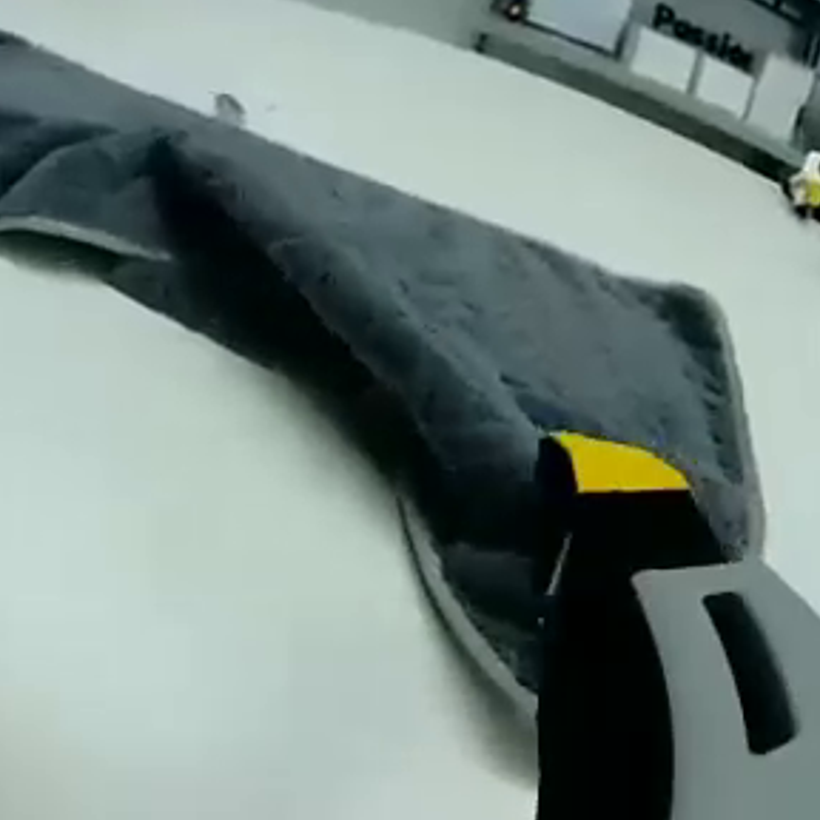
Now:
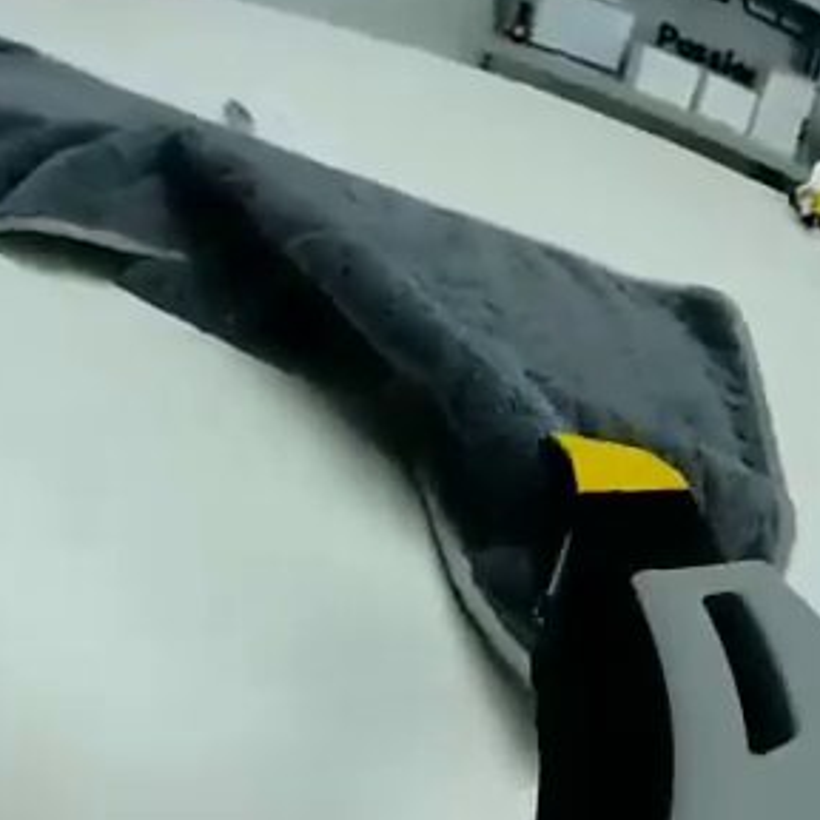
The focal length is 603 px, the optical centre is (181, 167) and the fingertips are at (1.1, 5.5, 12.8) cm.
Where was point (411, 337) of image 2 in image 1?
[388, 345]
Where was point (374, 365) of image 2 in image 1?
[354, 371]
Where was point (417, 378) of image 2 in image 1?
[392, 386]
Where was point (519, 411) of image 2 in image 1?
[487, 418]
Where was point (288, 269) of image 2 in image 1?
[272, 272]
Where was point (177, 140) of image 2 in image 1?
[166, 143]
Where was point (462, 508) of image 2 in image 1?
[435, 509]
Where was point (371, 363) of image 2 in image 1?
[351, 368]
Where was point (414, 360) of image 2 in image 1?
[390, 367]
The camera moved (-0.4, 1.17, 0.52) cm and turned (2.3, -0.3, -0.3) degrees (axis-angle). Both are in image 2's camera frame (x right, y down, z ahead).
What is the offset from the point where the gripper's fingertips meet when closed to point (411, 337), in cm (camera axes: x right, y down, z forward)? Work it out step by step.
Match in image 1: (388, 345)
Lens distortion: large, but it mostly cancels out here
Without the rotation = (388, 345) rotated by (-2.3, 0.3, 0.3) degrees = (393, 373)
Disparity in y = 373 − 337 = 36 px
Pixels from centre = 373 − 167 = 206 px
Depth = (focal length × move down − pixels from centre × move ahead) ÷ disparity = (603 × 1.17 − 206 × 0.52) ÷ 36 = (705.51 − 107.12) ÷ 36 = 598.39 ÷ 36 = 16.6 cm
Right of the camera ≈ 6.9 cm
Down from the camera ≈ 5.1 cm
Offset = (right, down, depth) − fingertips = (6.9, 5.1, 16.6) − (1.1, 5.5, 12.8) = (5.8, -0.4, 3.8) cm
Would the fingertips close on that exact spot? no
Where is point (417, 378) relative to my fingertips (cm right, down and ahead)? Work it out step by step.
Match in image 1: (392, 386)
Lens distortion: large, but it mostly cancels out here
Without the rotation = (392, 386) rotated by (-2.3, 0.3, 0.3) degrees = (398, 415)
Disparity in y = 415 − 378 = 37 px
Pixels from centre = 415 − 167 = 248 px
Depth = (focal length × move down − pixels from centre × move ahead) ÷ disparity = (603 × 1.17 − 248 × 0.52) ÷ 37 = (705.51 − 128.96) ÷ 37 = 576.55 ÷ 37 = 15.6 cm
Right of the camera ≈ 6.8 cm
Down from the camera ≈ 6.0 cm
Offset = (right, down, depth) − fingertips = (6.8, 6.0, 15.6) − (1.1, 5.5, 12.8) = (5.7, 0.5, 2.8) cm
Would the fingertips close on that exact spot? no
